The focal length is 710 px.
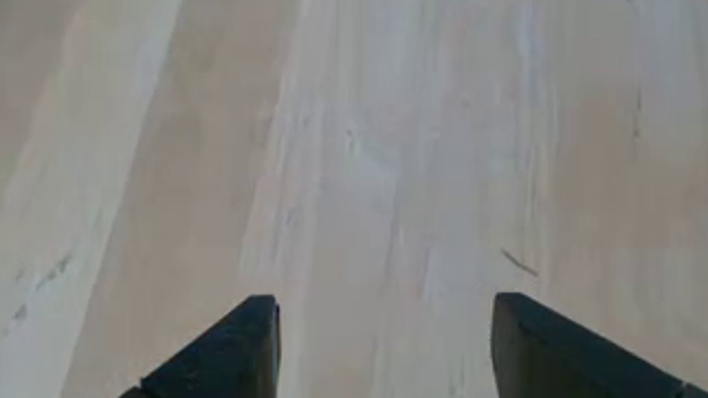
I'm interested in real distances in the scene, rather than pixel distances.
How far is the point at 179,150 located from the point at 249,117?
0.03m

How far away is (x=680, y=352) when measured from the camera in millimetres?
193

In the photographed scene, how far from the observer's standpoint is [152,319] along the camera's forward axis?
0.22 meters

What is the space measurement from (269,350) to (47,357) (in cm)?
15.8

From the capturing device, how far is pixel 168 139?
24.9cm

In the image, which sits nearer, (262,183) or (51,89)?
(262,183)

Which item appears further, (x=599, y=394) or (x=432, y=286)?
(x=432, y=286)

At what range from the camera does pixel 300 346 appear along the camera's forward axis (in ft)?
0.69

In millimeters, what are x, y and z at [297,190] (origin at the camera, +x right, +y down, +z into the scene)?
(-19, -3, 232)

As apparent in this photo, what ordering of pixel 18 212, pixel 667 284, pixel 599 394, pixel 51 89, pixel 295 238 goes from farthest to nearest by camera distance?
1. pixel 51 89
2. pixel 18 212
3. pixel 295 238
4. pixel 667 284
5. pixel 599 394

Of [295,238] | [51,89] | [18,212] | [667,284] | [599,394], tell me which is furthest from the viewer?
[51,89]

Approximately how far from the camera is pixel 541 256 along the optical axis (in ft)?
0.69

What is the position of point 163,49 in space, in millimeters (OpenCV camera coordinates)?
(-73, -57, 267)

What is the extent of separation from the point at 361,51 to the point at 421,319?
0.10 metres

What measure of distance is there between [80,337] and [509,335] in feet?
0.54

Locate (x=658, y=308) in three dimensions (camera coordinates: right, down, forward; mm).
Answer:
(83, 30, 199)

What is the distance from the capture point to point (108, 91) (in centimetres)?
26.3

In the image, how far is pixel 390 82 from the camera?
0.24 m

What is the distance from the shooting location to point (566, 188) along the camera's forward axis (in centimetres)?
21.8

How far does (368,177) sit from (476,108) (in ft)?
0.14

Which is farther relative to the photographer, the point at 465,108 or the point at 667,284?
the point at 465,108

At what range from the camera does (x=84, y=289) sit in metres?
0.23

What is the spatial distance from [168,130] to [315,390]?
0.351 feet
